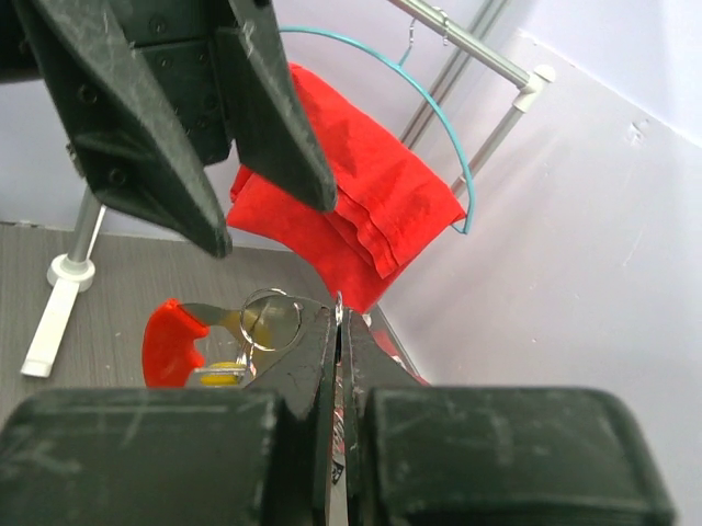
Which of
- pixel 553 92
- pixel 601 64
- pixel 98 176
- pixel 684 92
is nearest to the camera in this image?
pixel 98 176

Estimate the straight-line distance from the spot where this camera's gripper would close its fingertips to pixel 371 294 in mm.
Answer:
542

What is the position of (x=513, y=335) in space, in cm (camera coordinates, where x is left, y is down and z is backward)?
(-28.8, 11.6, -73.3)

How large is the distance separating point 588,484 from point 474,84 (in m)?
0.907

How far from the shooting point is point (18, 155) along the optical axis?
0.651 meters

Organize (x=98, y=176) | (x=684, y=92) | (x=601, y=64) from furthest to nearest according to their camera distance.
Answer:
(x=601, y=64), (x=684, y=92), (x=98, y=176)

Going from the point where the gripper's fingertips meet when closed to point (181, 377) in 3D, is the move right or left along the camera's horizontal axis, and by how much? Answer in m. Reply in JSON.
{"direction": "left", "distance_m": 0.064}

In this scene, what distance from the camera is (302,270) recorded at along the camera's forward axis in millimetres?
936

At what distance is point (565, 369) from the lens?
66.2 cm

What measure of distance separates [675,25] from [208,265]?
0.807 m

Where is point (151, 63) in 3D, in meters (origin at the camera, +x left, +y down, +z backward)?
(0.073, -0.077, -0.161)

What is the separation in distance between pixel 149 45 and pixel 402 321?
32.53 inches

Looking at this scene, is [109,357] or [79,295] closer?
[109,357]

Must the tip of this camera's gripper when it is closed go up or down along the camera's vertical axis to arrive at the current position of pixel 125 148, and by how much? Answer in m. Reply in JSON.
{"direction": "up", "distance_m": 0.059}

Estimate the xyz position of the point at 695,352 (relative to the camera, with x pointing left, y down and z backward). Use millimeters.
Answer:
(-444, 107, -540)

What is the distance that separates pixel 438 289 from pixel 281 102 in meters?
0.758

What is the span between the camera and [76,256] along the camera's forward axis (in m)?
0.611

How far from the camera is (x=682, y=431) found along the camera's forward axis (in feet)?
1.785

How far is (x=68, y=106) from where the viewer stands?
0.472 ft

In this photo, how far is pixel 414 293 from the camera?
3.007ft

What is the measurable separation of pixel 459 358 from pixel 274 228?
0.422m

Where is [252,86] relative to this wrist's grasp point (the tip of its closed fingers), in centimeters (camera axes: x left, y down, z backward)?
(3.1, -8.2, -0.3)

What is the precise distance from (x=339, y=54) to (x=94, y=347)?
1.993 feet

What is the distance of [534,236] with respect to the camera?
71.8 cm

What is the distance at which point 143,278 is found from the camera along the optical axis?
708mm

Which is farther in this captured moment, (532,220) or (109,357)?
(532,220)

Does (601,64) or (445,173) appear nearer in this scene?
(601,64)
